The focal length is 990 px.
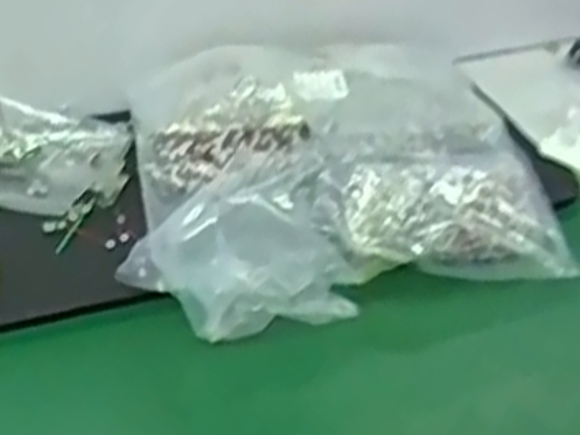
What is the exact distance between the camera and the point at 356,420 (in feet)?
2.33

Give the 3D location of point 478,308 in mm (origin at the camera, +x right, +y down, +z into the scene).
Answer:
(131, 64, 683)

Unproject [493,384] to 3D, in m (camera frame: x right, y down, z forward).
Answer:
(0.142, 0.117, 0.689)

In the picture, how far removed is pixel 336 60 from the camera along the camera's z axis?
2.729ft

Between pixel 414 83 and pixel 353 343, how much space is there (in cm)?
25.6

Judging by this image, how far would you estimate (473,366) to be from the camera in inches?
27.05

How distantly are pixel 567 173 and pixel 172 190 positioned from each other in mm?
339

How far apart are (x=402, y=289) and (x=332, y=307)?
0.05 metres

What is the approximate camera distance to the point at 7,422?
72.7 centimetres

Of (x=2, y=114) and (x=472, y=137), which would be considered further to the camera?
(x=2, y=114)

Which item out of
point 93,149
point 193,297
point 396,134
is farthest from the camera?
point 93,149

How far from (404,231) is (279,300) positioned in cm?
10.2

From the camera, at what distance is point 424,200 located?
70.4 cm

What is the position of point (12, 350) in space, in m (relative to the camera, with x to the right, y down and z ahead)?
(-0.197, 0.094, 0.718)

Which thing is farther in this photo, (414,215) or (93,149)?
(93,149)

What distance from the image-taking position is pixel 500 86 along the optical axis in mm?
935

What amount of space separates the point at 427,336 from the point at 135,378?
21.2cm

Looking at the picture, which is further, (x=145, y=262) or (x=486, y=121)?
(x=486, y=121)

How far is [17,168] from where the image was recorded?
0.90 meters

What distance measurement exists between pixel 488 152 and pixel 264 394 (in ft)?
0.83

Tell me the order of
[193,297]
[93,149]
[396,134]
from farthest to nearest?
1. [93,149]
2. [396,134]
3. [193,297]

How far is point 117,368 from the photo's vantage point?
0.72 metres

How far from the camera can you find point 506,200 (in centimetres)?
71.4
